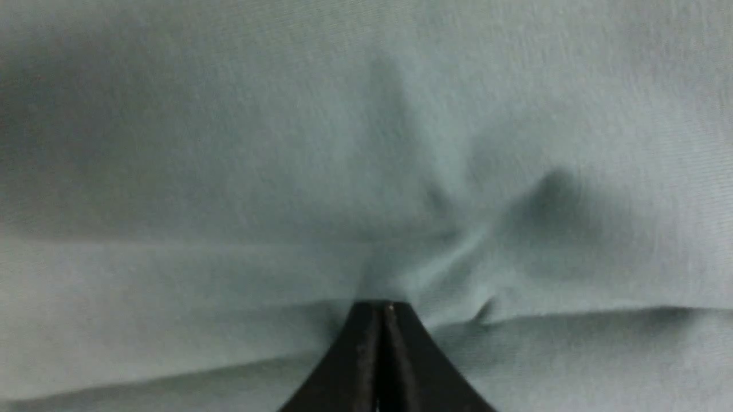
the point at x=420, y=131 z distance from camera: 10.6 centimetres
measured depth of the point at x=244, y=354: 12.4 centimetres
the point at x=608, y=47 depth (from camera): 10.2 centimetres
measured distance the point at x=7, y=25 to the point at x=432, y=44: 8.1 centimetres
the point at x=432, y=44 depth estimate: 10.2 centimetres
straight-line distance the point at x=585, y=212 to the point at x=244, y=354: 8.4 centimetres
